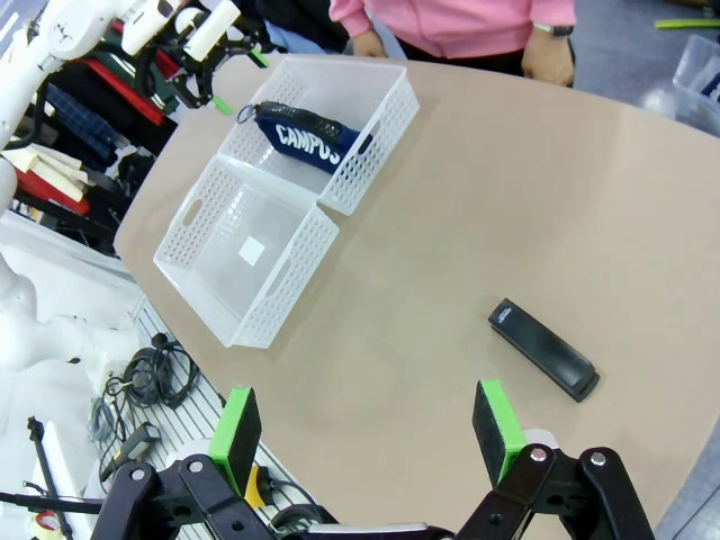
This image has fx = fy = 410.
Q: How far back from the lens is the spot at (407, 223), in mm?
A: 496 mm
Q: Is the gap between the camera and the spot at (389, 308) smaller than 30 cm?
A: no
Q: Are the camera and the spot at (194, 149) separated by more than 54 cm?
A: yes
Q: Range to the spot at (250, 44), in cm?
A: 48.5 cm
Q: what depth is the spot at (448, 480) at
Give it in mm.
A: 371 mm
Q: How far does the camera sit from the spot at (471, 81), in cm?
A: 51.7 cm
